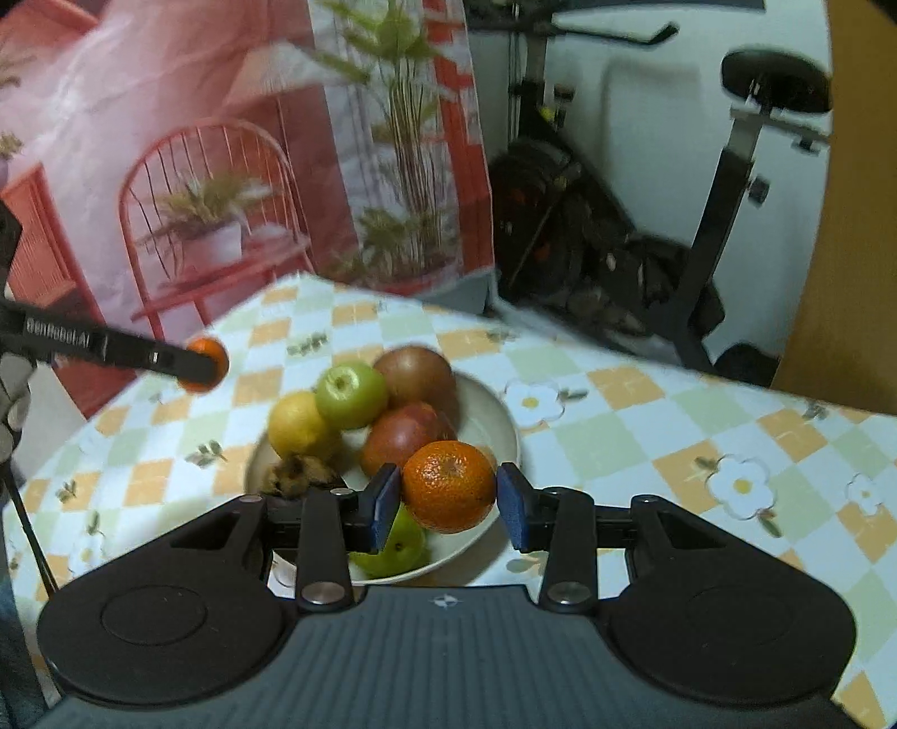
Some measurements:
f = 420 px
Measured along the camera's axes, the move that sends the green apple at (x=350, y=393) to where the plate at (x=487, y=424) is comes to 8.7 cm right, 2.4 cm down and 4.7 cm forward.
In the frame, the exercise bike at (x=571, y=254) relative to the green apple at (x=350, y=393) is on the right.
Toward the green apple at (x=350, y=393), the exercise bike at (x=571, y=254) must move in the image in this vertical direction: down.
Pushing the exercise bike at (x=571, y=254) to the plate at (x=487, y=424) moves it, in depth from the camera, closer
